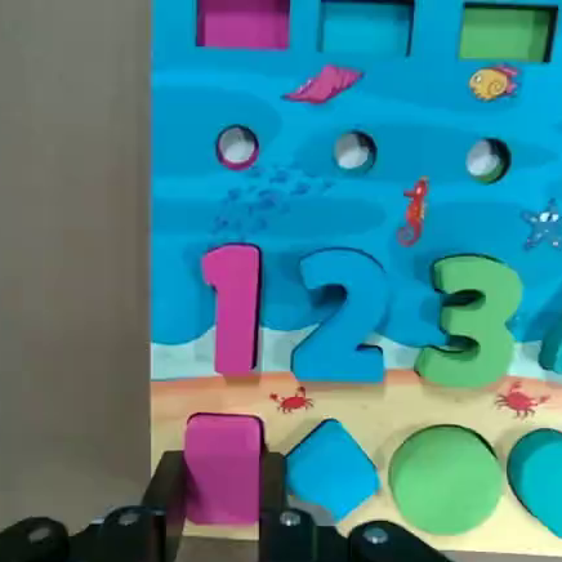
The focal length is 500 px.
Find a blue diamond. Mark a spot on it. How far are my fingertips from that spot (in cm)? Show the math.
Where the fingertips would meet: at (224, 478), depth ≈ 15.6 cm
Blue diamond: at (331, 468), depth ≈ 15.2 cm
Forward = object depth − fingertip depth = 15.2 − 15.6 = -0.4 cm
Right of the fingertips ≈ 3.3 cm
Down from the fingertips ≈ -0.4 cm
Total distance = √(forward² + right² + down²) = √((-0.4)² + 3.3² + (-0.4)²) = 3.3 cm
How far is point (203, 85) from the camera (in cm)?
13.3
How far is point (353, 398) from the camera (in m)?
0.151
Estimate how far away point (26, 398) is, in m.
0.162
